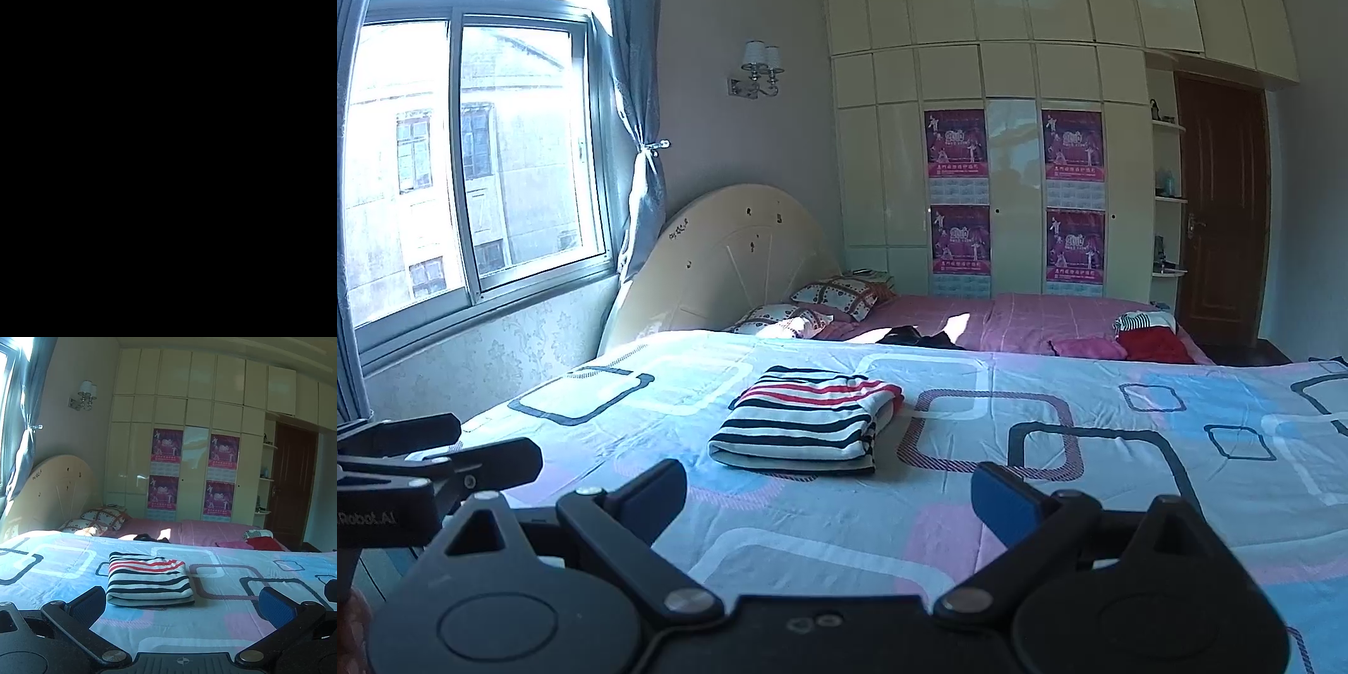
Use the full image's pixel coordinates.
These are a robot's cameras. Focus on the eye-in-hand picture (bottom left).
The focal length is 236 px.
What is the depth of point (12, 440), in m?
1.050
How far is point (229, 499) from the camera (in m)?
3.120
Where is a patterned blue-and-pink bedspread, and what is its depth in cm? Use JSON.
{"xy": [27, 560], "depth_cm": 66.0}
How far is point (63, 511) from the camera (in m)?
1.782
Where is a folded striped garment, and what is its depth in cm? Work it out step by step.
Location: (149, 579)
Edges: (108, 578), (190, 584)
Size in the image = sqrt((190 - 108)^2 + (584 - 578)^2) = 82 px
Real size ≈ 20.3 cm
Distance = focal length * real size / size in the image = 236 * 20.3 / 82 = 58.4 cm
